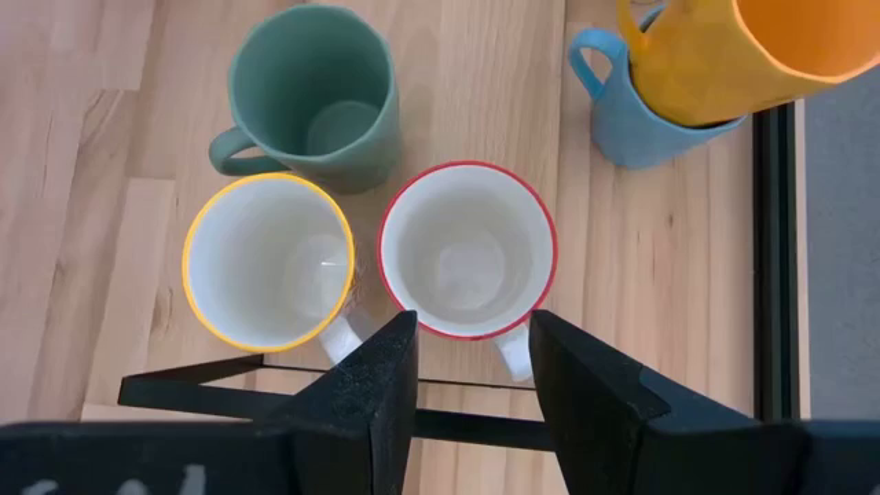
> Suppose the yellow-rimmed white mug at (x=268, y=261) got nudged directly toward the orange mug at (x=811, y=35). Would it move to the left or right in the image?
right
> To get the orange mug at (x=811, y=35) sliding toward the green mug at (x=310, y=90), which side of it do I hit, right or left, camera view?
right
> Suppose the camera faces due south. Is the red-rimmed white mug at (x=468, y=248) on the east or west side of the yellow-rimmed white mug at (x=268, y=261)?
west
> As seen from the camera, a string stretched from the green mug at (x=310, y=90) to the gripper would run in which direction, left or right?
right
